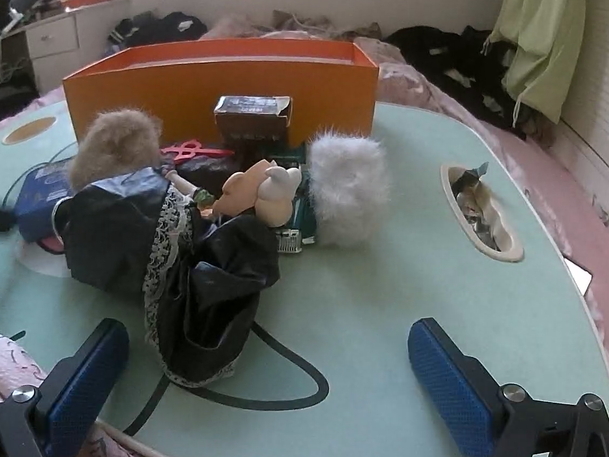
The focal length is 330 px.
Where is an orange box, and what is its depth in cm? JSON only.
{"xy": [177, 83], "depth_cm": 21.0}
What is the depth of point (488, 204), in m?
0.19
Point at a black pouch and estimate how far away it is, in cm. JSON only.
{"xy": [210, 297], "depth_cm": 10.1}
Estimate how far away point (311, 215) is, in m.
0.15
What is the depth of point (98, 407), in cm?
7.7
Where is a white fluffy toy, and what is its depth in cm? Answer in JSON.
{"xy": [350, 183], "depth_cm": 13.7}
